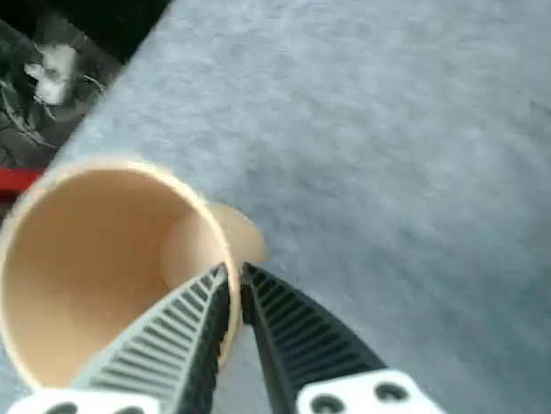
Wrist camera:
The point at (398,135) and the point at (297,377): which one is nearer to the camera?
A) the point at (398,135)
B) the point at (297,377)
-> B) the point at (297,377)
Is the point at (504,69) at less than 8 cm from the camera?
A) Yes
B) No
-> B) No
camera to the point at (227,22) distance pls
A) 10.1 cm
B) 38.2 cm
C) 19.7 cm
D) 74.3 cm
-> C) 19.7 cm
Kindly provide the distance between the point at (301,119) and the point at (504,69).
A) 8.5 cm
B) 39.9 cm
C) 18.4 cm
D) 86.5 cm
-> A) 8.5 cm
Is the separation between the point at (538,377) and the camera under 10 cm?
A) No
B) Yes
-> A) No
